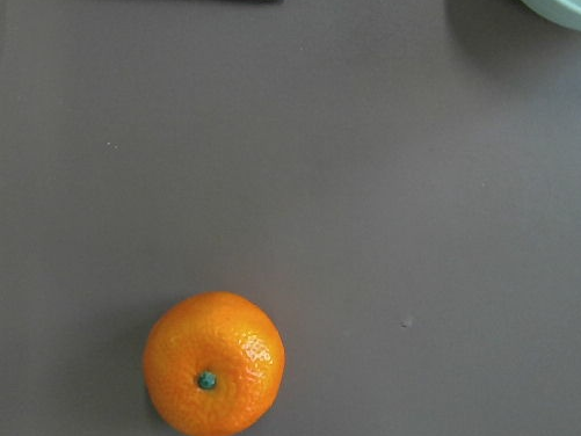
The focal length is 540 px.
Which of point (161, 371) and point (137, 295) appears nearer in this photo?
point (161, 371)

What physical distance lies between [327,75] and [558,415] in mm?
237

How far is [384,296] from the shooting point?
314 mm

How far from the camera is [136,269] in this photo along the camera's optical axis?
31.4 centimetres

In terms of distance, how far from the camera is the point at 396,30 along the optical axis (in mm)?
314

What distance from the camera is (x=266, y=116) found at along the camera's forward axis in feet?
1.030

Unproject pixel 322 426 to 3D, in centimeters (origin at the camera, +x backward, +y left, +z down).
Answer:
(-31.4, -1.9, 12.0)

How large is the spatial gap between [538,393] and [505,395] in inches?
0.76

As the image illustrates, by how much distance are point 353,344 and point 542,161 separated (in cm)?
15.3

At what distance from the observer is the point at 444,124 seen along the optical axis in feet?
1.030

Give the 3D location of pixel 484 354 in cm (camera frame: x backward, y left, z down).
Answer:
(-31.4, -11.1, 7.8)

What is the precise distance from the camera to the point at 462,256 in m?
0.314

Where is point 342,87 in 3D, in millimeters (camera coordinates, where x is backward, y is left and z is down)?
(-314, -31, -77)

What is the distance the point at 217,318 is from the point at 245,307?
0.019 metres

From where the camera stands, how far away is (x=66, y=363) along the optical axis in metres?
0.314

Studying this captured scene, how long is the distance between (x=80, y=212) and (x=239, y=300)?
11.2 centimetres

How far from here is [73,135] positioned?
0.314 metres

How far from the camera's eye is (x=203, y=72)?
0.314 metres

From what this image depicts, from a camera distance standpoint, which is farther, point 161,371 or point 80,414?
point 80,414

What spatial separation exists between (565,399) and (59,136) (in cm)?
33.2
